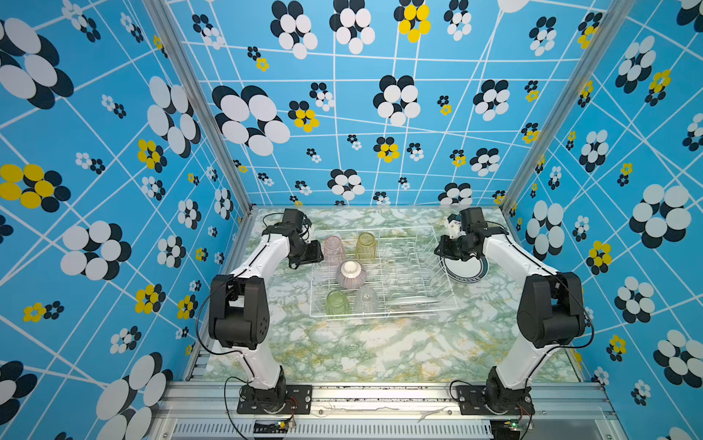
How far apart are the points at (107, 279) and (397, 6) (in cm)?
96.9
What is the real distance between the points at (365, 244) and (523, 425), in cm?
66.3
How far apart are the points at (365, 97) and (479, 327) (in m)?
0.850
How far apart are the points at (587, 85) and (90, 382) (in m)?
1.475
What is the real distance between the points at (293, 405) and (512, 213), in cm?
113.6
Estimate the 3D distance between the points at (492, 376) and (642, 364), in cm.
35.4
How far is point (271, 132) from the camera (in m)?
0.991
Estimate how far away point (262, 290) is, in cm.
50.4
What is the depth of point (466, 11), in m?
0.728
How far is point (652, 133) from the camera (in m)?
0.640
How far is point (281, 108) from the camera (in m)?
0.926
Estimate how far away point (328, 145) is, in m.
1.032
